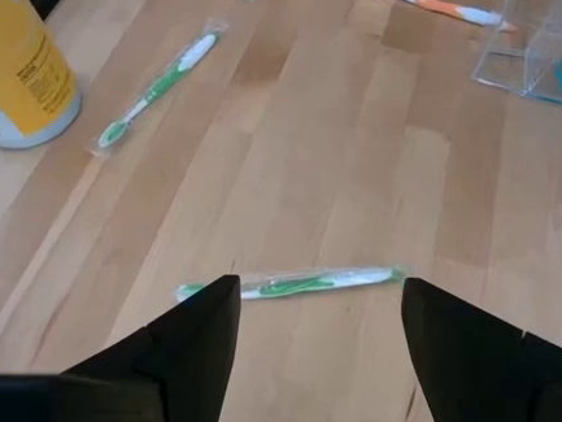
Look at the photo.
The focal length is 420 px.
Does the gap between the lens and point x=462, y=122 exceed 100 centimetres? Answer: No.
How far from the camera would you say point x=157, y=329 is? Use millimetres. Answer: About 73 millimetres.
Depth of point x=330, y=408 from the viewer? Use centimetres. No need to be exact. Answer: About 31 centimetres.
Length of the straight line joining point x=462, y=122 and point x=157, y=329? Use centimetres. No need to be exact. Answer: About 42 centimetres.
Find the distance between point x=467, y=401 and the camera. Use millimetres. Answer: About 74 millimetres.
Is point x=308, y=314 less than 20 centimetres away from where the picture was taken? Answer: No.
